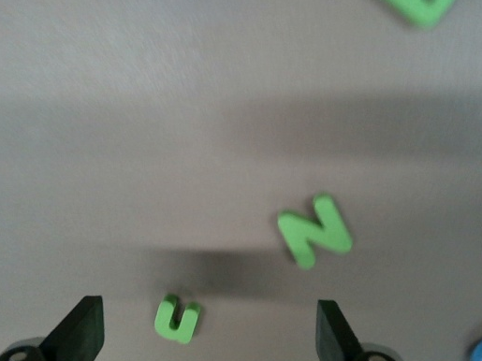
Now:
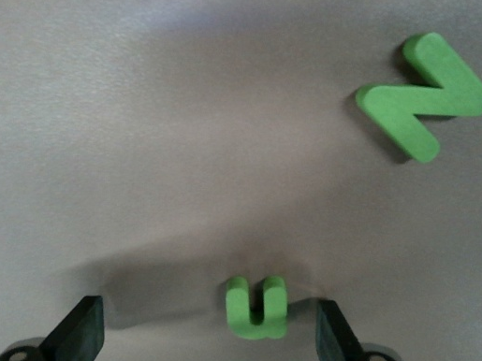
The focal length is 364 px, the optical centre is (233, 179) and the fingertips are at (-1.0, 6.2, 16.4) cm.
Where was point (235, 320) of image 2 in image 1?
[160, 322]
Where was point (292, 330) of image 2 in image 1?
[194, 342]
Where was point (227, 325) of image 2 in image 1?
[154, 324]
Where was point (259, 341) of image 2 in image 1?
[171, 341]
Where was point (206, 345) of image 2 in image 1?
[135, 333]
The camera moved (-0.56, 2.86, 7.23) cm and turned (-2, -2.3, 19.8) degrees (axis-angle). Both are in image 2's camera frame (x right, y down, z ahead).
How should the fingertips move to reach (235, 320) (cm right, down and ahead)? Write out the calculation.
Same point in image 1: (160, 322)
Lens distortion: small
Corrected for the turn = (160, 322) rotated by (2, 2.3, -19.8) degrees = (225, 321)
Disparity in x = 225 - 235 = -10 px
Pixels from centre = 225 - 233 = -8 px
Depth = (focal length × move right - pixels from centre × move ahead) / disparity = (364 × (-0.56) - (-8) × 7.23) / (-10) = (-203.84 - (-57.84)) / (-10) = -146 / (-10) = 14.6 cm
Right of the camera = (x - centre x) × depth / focal length = (235 - 233) × 14.6 / 364 = 0.1 cm
Down from the camera = (y - centre y) × depth / focal length = (320 - 179) × 14.6 / 364 = 5.7 cm
Offset = (right, down, depth) - fingertips = (0.1, 5.7, 14.6) - (-1.0, 6.2, 16.4) = (1.1, -0.5, -1.8) cm
Is that point where the fingertips would close? yes
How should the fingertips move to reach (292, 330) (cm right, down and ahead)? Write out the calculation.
Same point in image 1: (194, 342)
Lens distortion: small
Corrected for the turn = (194, 342) rotated by (2, 2.3, -19.8) degrees = (263, 328)
Disparity in x = 263 - 292 = -29 px
Pixels from centre = 263 - 233 = 30 px
Depth = (focal length × move right - pixels from centre × move ahead) / disparity = (364 × (-0.56) - 30 × 7.23) / (-29) = (-203.84 - 216.9) / (-29) = -420.74 / (-29) = 14.5 cm
Right of the camera = (x - centre x) × depth / focal length = (292 - 233) × 14.5 / 364 = 2.4 cm
Down from the camera = (y - centre y) × depth / focal length = (330 - 179) × 14.5 / 364 = 6.0 cm
Offset = (right, down, depth) - fingertips = (2.4, 6.0, 14.5) - (-1.0, 6.2, 16.4) = (3.4, -0.2, -1.9) cm
Is that point where the fingertips would close? maybe
